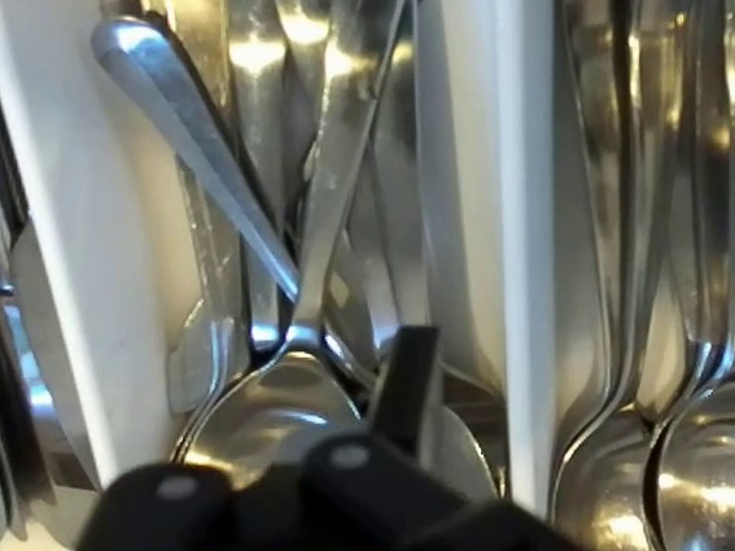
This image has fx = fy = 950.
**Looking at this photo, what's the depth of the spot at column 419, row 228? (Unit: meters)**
Around 0.256m.

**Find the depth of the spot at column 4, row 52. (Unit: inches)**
About 9.0in.

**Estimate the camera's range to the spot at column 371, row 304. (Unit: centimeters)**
About 26.7cm from the camera.

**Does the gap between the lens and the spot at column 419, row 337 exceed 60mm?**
yes

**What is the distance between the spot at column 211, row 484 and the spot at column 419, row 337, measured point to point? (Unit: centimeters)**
Around 4.7cm, point to point.

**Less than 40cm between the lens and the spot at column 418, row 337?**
yes

